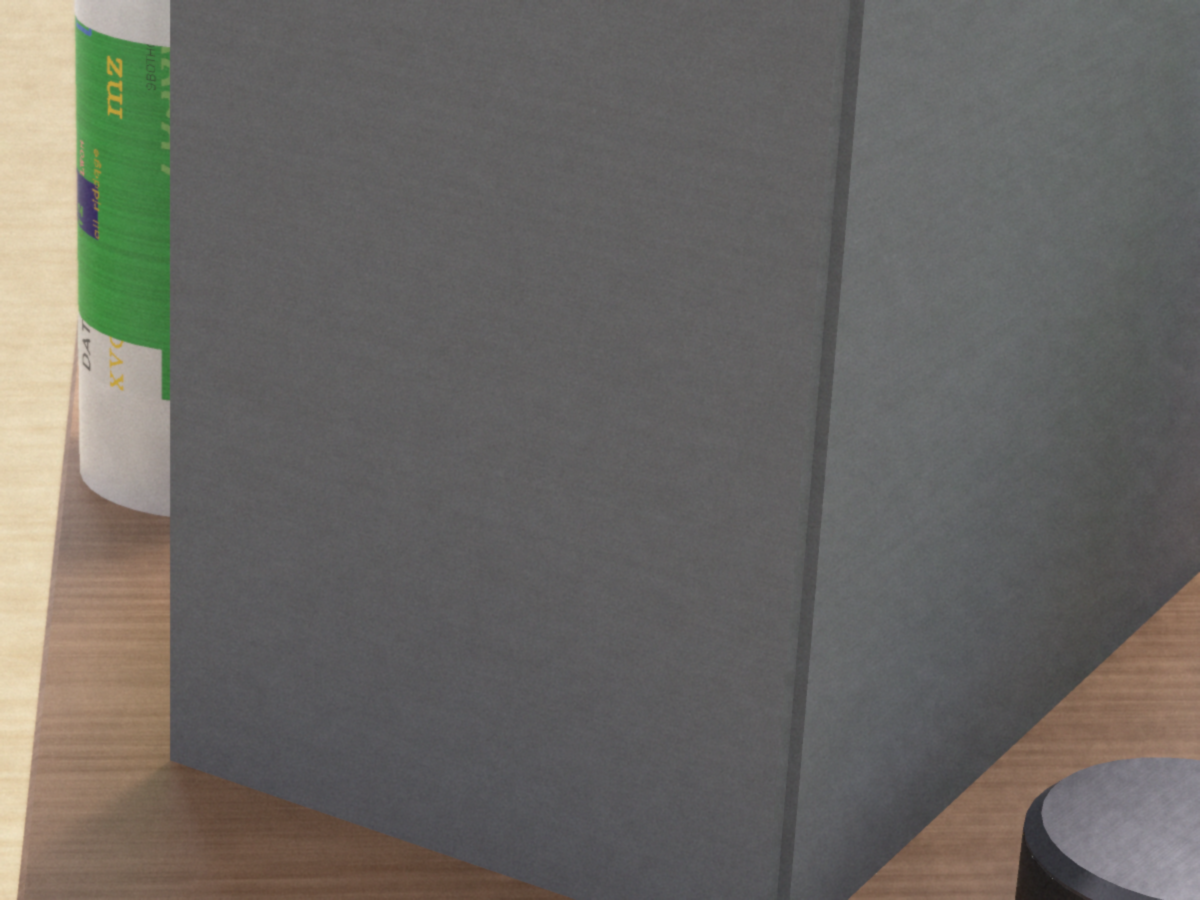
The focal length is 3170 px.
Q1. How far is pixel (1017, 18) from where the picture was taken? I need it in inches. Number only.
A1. 30.5

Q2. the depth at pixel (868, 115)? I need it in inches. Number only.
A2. 27.9

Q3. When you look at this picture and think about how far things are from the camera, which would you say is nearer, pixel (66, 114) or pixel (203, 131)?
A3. pixel (203, 131)

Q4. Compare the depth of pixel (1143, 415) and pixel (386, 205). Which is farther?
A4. pixel (1143, 415)

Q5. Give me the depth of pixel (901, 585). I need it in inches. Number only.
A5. 31.3

